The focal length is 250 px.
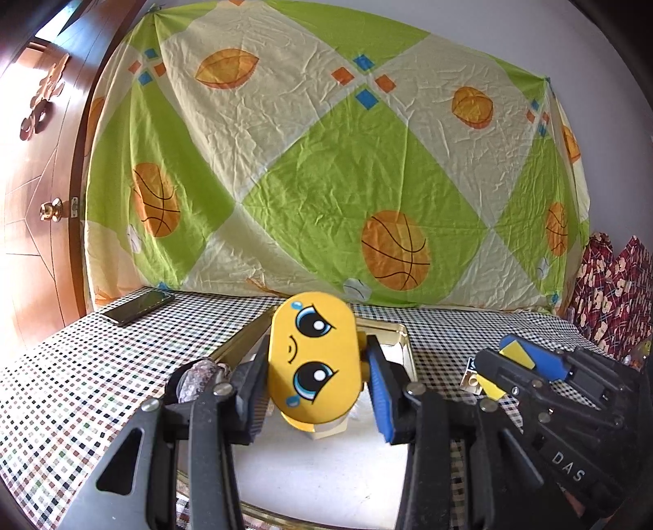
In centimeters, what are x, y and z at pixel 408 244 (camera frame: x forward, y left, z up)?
(47.1, -17.7, 6.8)

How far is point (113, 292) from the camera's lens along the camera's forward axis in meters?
0.47

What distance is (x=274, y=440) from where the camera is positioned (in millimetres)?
174

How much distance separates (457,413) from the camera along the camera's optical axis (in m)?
0.07

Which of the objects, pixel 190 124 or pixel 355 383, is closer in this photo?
pixel 355 383

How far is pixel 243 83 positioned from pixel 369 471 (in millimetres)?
616

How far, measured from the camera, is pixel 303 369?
0.09m

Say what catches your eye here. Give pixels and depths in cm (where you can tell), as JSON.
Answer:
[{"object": "tray", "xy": [404, 347]}, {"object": "yellow toy", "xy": [314, 361], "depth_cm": 9.6}]

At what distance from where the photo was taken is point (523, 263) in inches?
19.26

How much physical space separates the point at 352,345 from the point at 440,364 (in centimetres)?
28.9

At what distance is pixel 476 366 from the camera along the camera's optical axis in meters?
0.12

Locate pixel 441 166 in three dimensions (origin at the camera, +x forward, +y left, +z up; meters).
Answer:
(0.433, -0.251, 0.230)

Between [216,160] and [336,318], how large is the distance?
1.469 feet

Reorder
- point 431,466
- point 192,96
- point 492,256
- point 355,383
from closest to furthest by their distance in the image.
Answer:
point 431,466 → point 355,383 → point 192,96 → point 492,256

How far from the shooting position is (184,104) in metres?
0.37

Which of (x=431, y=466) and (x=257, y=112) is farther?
(x=257, y=112)

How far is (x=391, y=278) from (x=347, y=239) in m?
0.12

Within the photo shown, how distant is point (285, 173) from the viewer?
42.7cm
